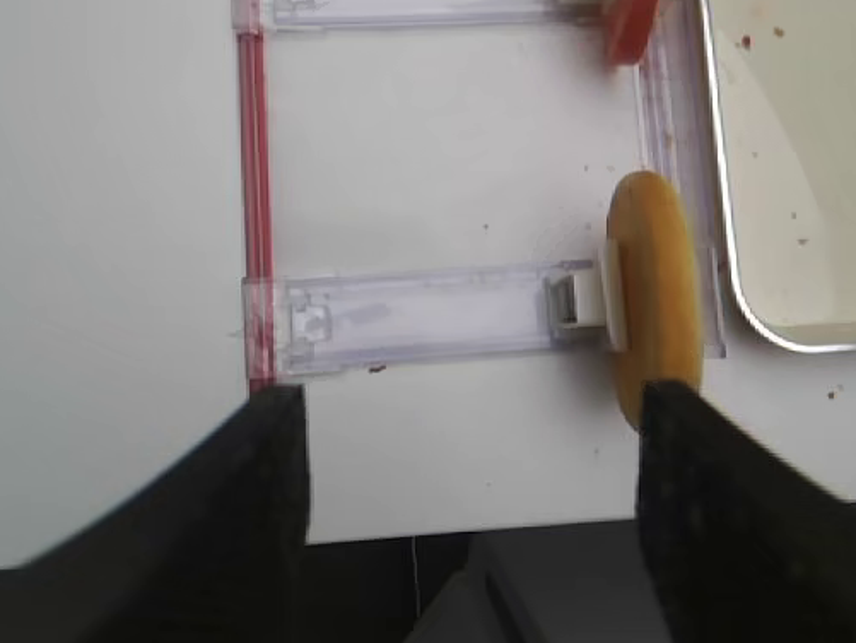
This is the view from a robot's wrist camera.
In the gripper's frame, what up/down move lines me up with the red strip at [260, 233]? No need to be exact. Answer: Down: 0.05 m.
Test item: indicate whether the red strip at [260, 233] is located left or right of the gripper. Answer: Left.
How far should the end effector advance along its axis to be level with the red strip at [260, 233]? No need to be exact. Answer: About 0.21 m.
